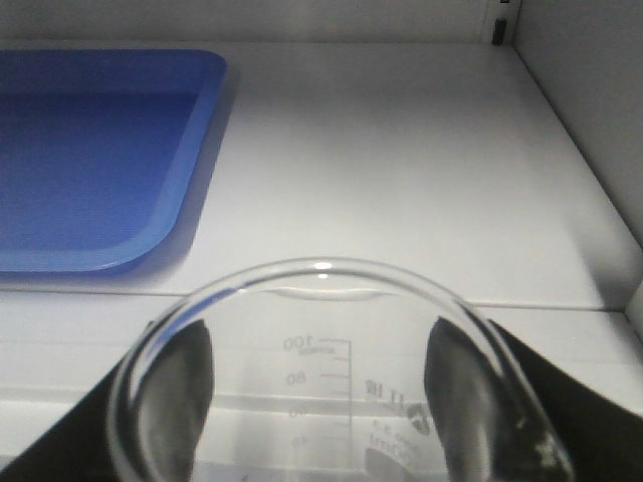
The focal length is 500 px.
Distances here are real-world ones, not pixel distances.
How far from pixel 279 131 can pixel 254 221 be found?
10.7 centimetres

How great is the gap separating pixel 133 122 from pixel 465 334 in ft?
1.15

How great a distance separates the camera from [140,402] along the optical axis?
0.09 m

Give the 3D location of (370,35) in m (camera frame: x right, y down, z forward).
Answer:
(0.051, -0.200, 0.528)

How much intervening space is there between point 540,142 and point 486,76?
11.6cm

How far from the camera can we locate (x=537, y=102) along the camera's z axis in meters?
0.42

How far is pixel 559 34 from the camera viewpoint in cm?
40.8

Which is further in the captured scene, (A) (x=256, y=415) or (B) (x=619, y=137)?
(B) (x=619, y=137)

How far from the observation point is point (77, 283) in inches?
10.60

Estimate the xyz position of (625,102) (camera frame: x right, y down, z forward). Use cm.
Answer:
(18.6, -7.5, 30.7)

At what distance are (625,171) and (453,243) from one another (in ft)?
0.39

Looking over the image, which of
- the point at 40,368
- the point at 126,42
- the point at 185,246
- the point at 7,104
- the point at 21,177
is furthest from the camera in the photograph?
the point at 126,42

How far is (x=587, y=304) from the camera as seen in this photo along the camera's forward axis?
256 millimetres

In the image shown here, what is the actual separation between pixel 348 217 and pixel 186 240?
9.9 cm

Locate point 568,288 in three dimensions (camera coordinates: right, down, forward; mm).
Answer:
(130, 34, 264)

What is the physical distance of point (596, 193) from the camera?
0.33 metres

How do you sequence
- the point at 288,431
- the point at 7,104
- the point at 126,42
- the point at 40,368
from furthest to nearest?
the point at 126,42, the point at 7,104, the point at 40,368, the point at 288,431

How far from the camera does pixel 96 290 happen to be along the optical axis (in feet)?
0.87

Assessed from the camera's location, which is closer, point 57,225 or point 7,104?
point 57,225

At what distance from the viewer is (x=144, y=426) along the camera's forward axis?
0.08m

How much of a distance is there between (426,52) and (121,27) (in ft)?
1.04

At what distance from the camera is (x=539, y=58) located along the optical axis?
449 millimetres

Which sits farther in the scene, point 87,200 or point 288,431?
point 87,200
